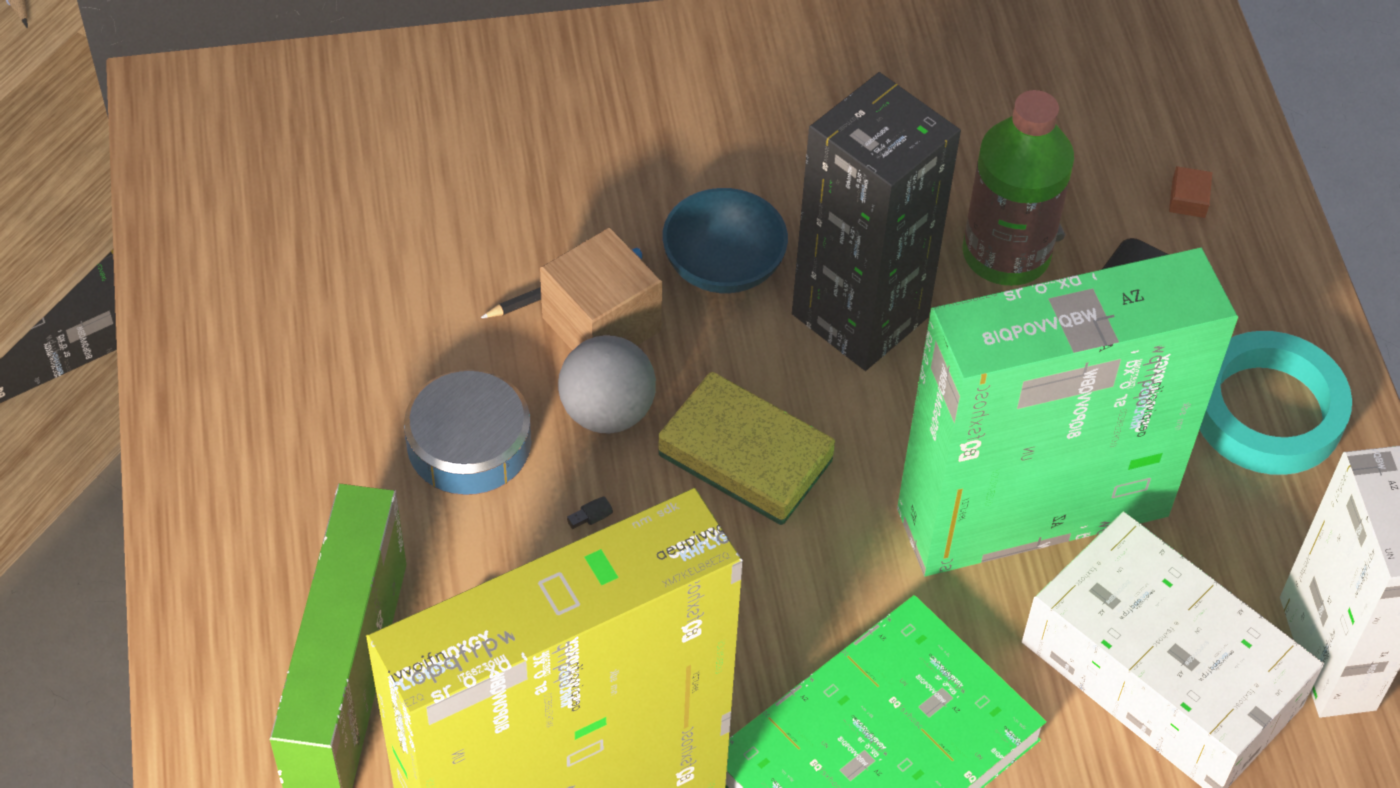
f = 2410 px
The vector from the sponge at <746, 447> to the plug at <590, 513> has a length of 0.11m.
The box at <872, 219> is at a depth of 1.57m.
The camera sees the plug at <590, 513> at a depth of 1.61m.
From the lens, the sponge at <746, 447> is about 1.63m away.
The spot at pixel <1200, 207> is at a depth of 1.78m.
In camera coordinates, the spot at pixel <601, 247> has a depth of 1.68m.
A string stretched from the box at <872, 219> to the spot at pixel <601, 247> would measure 0.21m.
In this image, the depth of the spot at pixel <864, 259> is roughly 1.61m.
